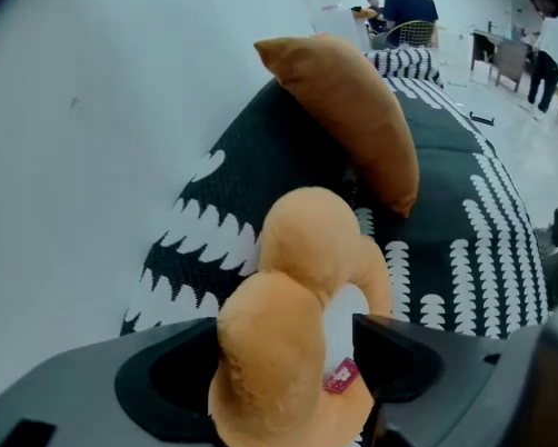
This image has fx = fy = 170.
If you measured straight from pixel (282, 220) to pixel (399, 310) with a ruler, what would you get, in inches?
11.0

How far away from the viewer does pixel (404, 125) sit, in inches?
8.3

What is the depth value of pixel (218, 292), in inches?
4.9

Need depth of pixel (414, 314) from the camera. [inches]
8.5

